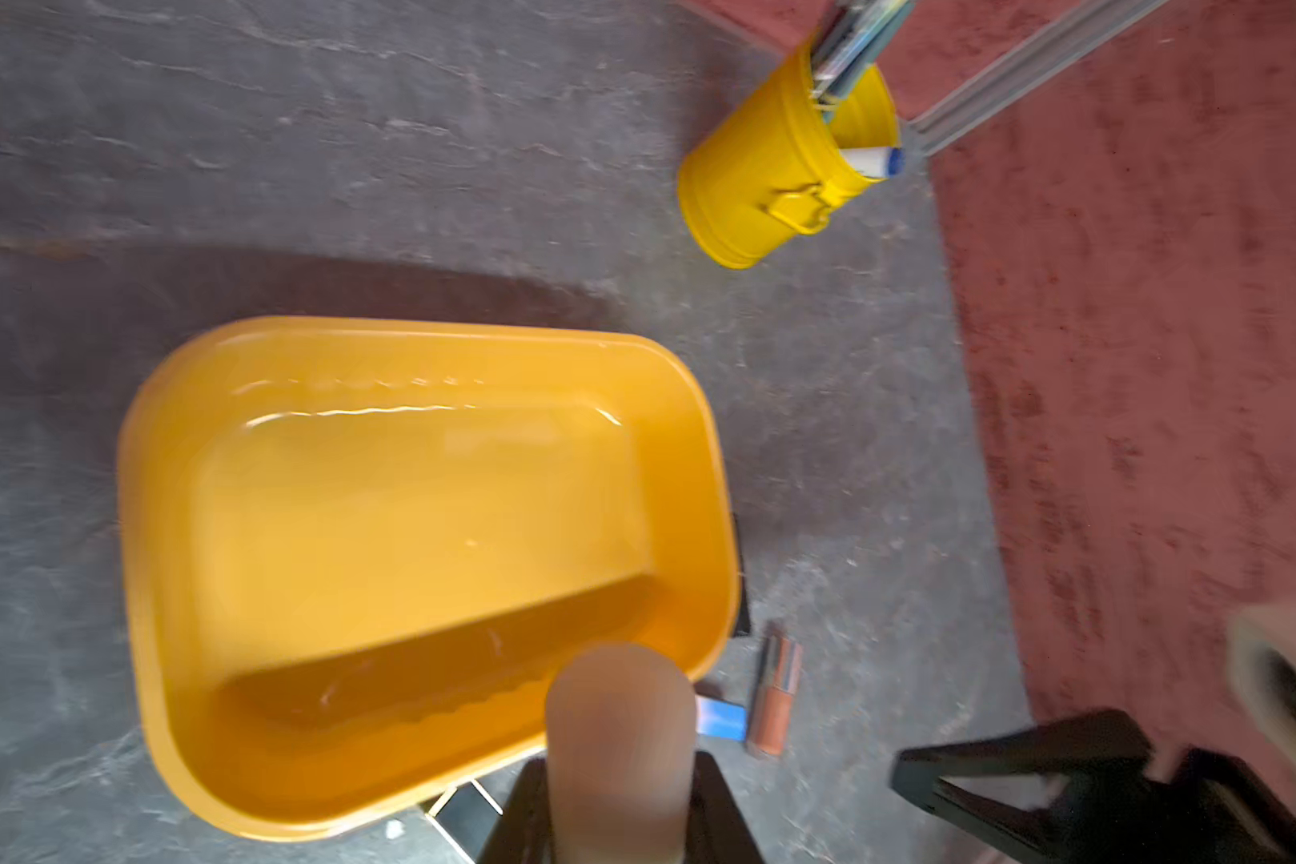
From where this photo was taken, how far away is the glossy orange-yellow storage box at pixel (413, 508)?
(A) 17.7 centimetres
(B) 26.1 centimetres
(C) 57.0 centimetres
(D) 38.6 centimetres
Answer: B
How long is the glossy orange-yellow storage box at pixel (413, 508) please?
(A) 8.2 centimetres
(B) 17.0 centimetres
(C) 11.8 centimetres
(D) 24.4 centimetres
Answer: D
